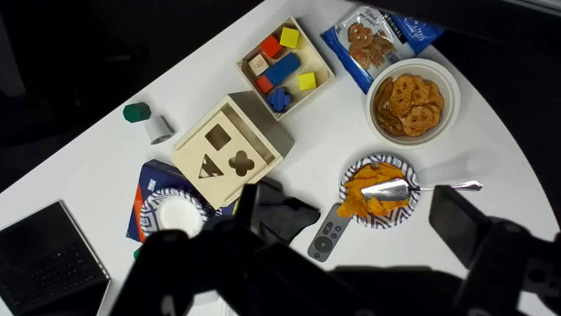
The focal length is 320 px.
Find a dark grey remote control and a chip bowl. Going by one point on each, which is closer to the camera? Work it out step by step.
Dark grey remote control: pixel (331, 228), depth ~ 69.1 cm
Chip bowl: pixel (421, 67), depth ~ 53.9 cm
Compare the depths: 53.9 < 69.1
Answer: chip bowl
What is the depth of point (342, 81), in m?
0.609
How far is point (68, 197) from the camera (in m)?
0.791
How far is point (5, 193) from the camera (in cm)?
82.2
